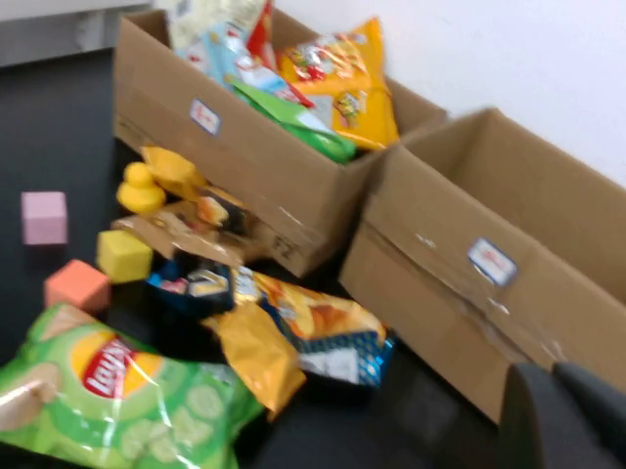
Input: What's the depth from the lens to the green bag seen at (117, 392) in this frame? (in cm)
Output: ~38.9 centimetres
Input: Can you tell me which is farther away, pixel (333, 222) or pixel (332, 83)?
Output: Pixel (332, 83)
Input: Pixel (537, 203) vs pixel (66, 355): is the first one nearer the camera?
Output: Nope
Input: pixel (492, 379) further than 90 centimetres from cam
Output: Nope
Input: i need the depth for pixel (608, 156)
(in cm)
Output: ~59.0 centimetres
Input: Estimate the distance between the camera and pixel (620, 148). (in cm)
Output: ~58.0 centimetres
